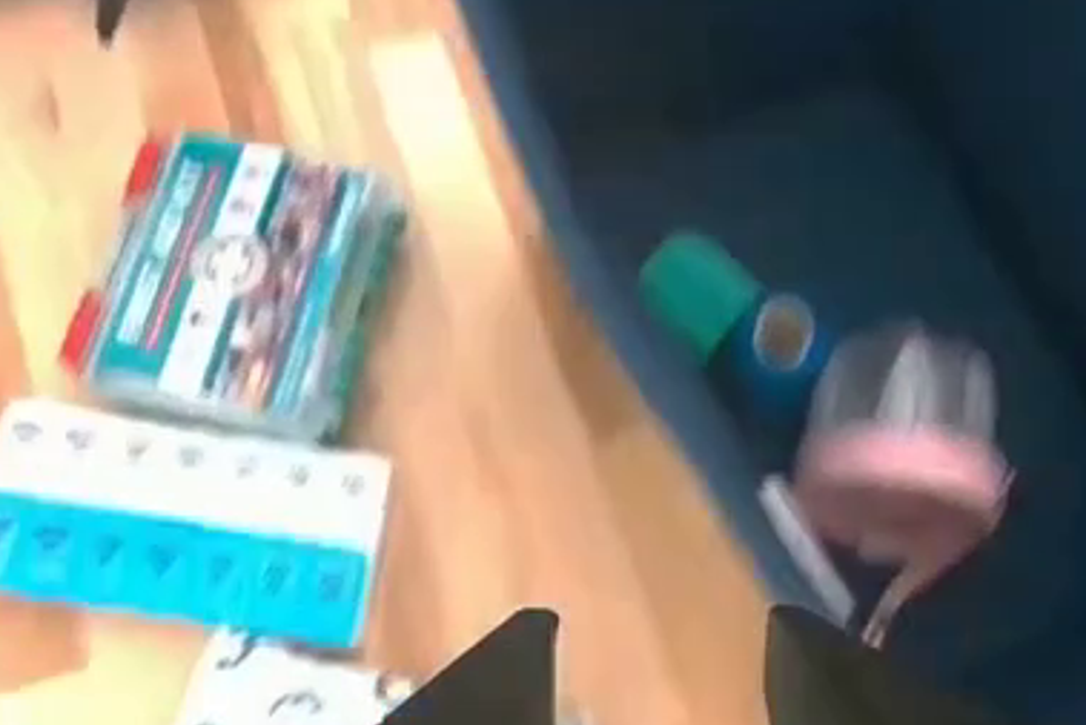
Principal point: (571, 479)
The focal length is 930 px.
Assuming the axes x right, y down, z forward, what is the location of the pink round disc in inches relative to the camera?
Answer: (5.9, -0.3, 16.6)
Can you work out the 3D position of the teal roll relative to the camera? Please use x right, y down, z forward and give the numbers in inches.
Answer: (2.6, -4.1, 19.2)
